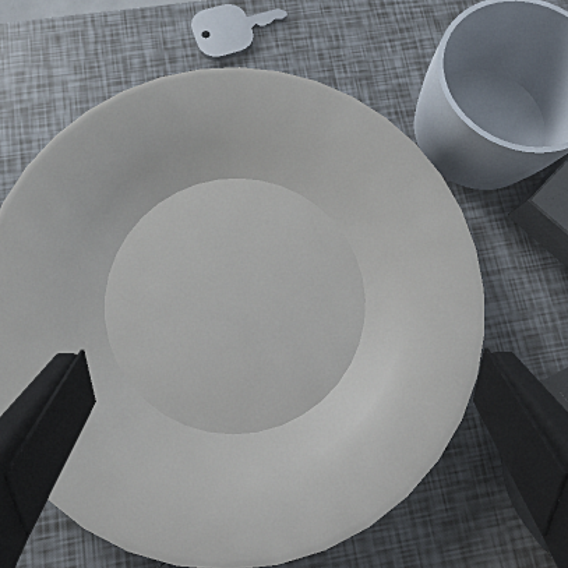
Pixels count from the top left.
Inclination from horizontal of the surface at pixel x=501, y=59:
82 deg
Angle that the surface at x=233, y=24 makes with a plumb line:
90 deg
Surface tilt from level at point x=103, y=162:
31 deg
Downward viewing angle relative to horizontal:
77 deg
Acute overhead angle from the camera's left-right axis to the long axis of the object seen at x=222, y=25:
20 deg
